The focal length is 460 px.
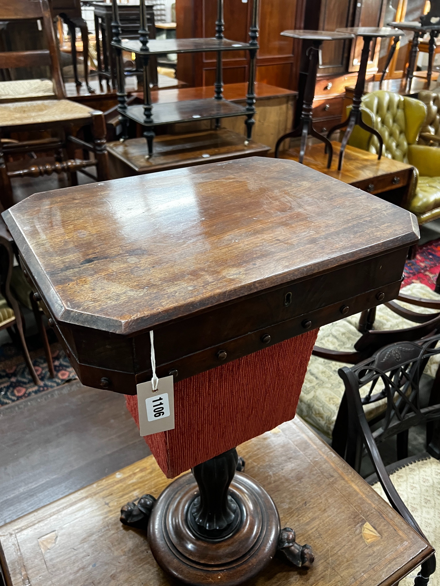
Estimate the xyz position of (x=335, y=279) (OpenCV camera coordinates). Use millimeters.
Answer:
(170, -20, 684)

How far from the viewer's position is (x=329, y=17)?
3.97 m

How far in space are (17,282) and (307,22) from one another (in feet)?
11.2

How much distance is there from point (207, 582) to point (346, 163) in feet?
9.46

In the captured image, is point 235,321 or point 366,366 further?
point 366,366

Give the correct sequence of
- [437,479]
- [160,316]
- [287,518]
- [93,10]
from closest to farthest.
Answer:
[160,316] → [287,518] → [437,479] → [93,10]

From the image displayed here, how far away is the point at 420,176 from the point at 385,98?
667mm

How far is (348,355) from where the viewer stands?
157 centimetres

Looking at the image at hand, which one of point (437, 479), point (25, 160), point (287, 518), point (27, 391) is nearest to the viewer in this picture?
point (287, 518)

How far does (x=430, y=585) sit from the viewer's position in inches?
44.0

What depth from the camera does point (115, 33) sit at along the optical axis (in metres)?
2.32

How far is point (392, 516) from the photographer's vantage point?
1071 mm

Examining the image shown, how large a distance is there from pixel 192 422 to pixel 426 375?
1561 mm

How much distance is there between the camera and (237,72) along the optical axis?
12.7 feet

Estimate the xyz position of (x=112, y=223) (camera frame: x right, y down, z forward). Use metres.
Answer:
(-0.17, -0.11, 0.72)

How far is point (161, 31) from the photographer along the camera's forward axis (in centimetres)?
639

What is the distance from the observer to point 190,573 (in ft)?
3.10

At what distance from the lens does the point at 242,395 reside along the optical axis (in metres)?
0.81

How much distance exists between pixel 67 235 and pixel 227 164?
0.43 metres

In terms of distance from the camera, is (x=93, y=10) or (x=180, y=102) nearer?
(x=180, y=102)

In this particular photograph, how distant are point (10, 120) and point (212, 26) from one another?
2.01m

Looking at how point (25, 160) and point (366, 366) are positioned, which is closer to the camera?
point (366, 366)

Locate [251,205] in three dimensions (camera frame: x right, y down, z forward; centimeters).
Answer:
(5, -15, 79)
